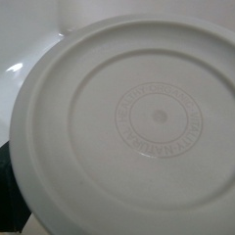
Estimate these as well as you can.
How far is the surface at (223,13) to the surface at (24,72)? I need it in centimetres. 14.9 cm
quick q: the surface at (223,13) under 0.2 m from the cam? Yes
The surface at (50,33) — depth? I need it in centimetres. 19.1 cm
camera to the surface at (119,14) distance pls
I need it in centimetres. 15.9 cm
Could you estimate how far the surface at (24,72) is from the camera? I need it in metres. 0.175 m
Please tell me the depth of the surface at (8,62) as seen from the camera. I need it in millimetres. 173 mm
